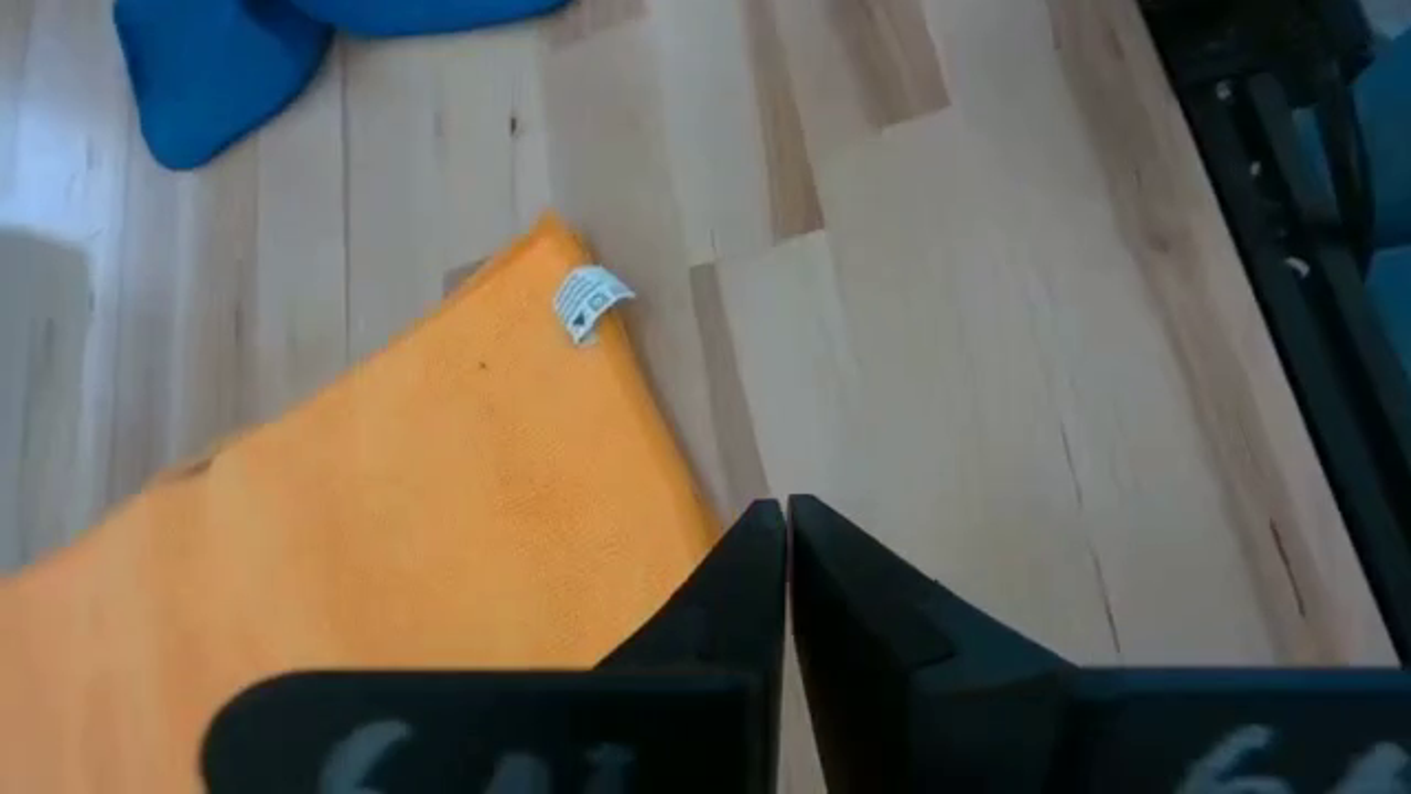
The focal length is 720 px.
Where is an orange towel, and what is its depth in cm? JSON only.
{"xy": [457, 521], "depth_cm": 24.5}
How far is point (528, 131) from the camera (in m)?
0.274
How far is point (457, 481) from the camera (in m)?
0.247
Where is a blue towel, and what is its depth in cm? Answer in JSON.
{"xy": [223, 56], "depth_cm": 31.8}
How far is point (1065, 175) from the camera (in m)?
0.220
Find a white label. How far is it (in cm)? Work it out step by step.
Position in the image: (596, 290)
Endpoints: (564, 323), (612, 275)
Size in the image = sqrt((612 - 564)^2 + (323 - 275)^2) = 68 px
True size: about 2.3 cm
Distance from the camera = focal length * true size / size in the image = 720 * 2.3 / 68 = 24.4 cm
